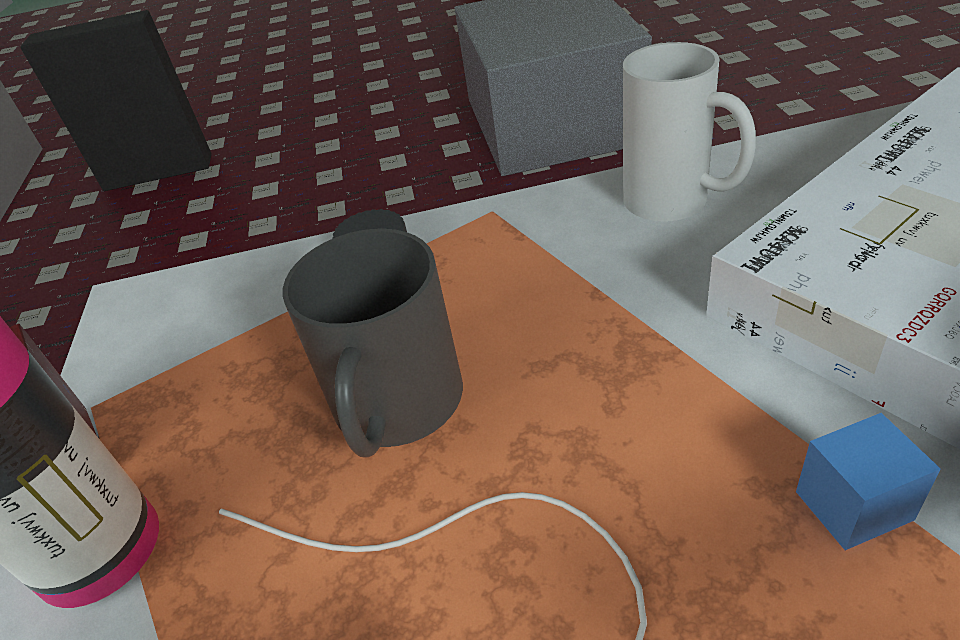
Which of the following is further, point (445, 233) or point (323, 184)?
point (323, 184)

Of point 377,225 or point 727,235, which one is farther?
point 377,225

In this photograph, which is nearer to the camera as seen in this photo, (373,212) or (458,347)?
(458,347)

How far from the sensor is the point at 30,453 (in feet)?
1.040

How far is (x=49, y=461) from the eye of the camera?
0.326 m

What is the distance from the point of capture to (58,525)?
1.114ft

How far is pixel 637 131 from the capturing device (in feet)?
1.704

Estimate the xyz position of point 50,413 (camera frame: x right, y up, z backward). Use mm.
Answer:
(-198, -43, -327)

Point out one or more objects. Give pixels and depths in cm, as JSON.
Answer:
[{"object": "mug", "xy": [675, 130], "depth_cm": 50.5}]

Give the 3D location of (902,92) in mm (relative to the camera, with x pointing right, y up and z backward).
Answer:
(1265, 681, -2122)

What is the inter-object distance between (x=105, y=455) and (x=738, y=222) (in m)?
0.455

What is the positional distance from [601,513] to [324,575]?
149mm

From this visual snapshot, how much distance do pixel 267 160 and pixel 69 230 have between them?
64.2cm

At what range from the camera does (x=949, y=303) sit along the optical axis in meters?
0.383

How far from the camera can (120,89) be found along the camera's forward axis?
216.0 cm

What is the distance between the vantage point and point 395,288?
17.71 inches

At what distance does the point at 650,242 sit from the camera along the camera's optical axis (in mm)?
541

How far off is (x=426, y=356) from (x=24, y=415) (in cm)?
19.1
